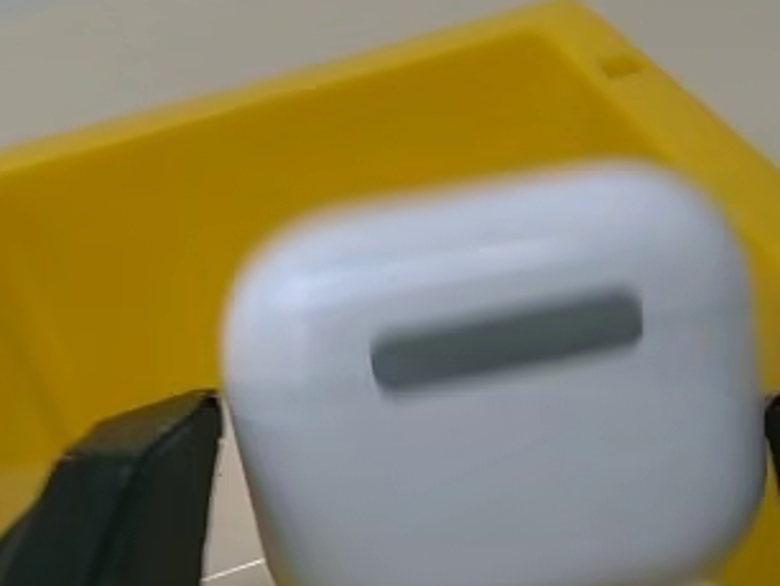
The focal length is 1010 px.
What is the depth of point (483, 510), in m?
0.09
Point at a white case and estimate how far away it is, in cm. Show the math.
Pixel: (490, 385)
Edge pixels: (244, 451), (752, 356)
Size in pixels = sqrt((752 - 244)^2 + (451 - 356)^2) = 517 px
Real size ≈ 4.8 cm
Distance from the camera = focal length * real size / size in pixels = 1010 * 4.8 / 517 = 9.4 cm
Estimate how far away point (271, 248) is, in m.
0.10
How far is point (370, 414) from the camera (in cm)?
9.0
